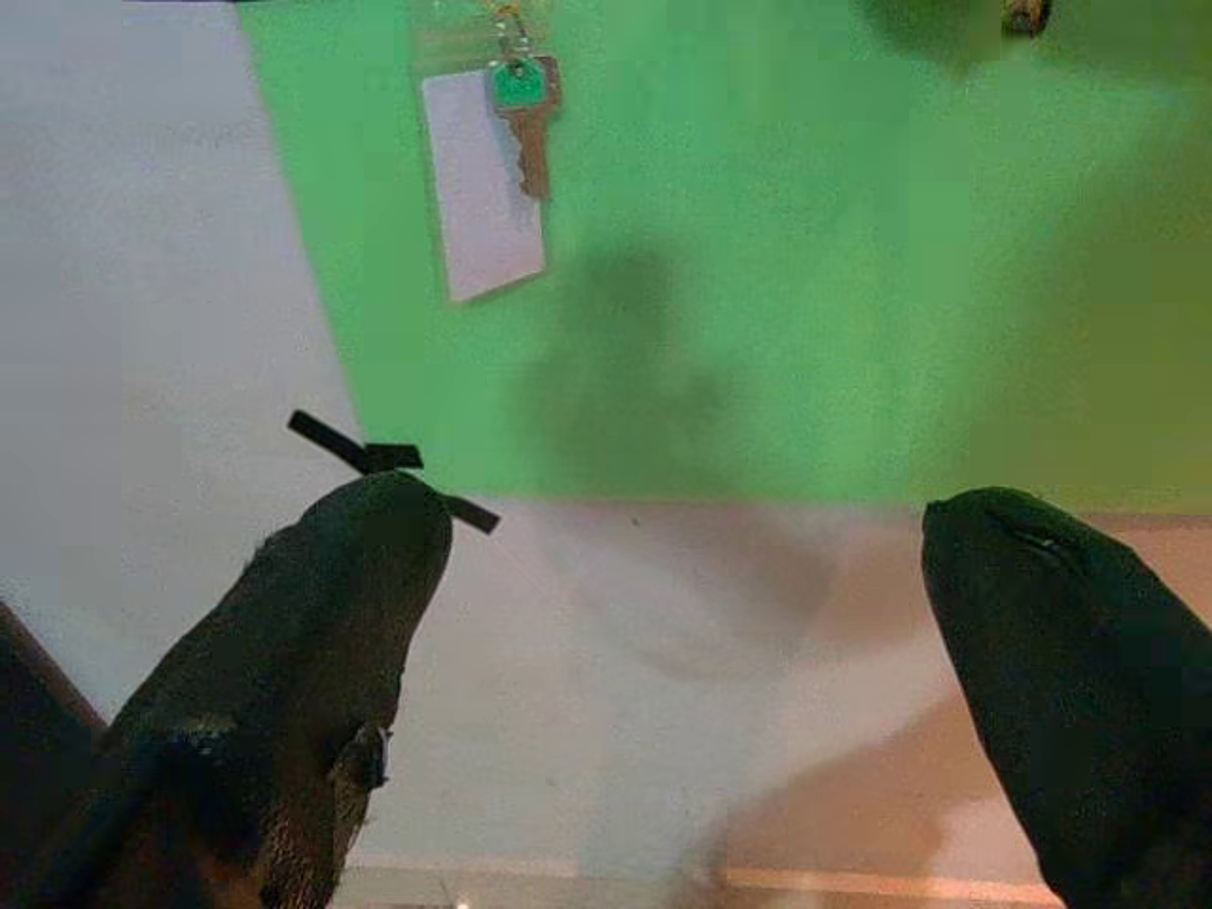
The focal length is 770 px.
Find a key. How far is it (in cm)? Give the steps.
Location: (523, 84)
Endpoints: (526, 57), (526, 194)
Span in the image = 194 - 57 = 137 px
True span ≈ 4.7 cm
Depth = focal length * true span / span in the image = 770 * 4.7 / 137 = 26.4 cm
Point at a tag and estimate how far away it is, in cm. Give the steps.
Location: (489, 218)
Endpoints: (471, 73), (498, 287)
Span in the image = sqrt((498 - 471)^2 + (287 - 73)^2) = 216 px
True span ≈ 7.8 cm
Depth = focal length * true span / span in the image = 770 * 7.8 / 216 = 27.8 cm
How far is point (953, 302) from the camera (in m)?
0.34
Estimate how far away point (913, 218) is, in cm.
31.2
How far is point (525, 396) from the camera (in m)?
0.38
